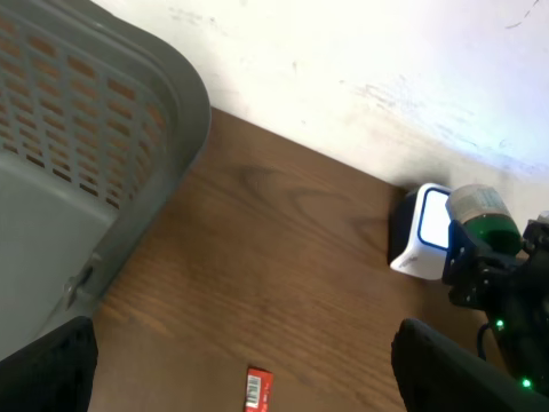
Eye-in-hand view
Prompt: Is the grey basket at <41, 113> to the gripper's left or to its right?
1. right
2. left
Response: 2

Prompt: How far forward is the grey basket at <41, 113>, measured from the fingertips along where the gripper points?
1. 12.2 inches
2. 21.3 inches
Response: 1

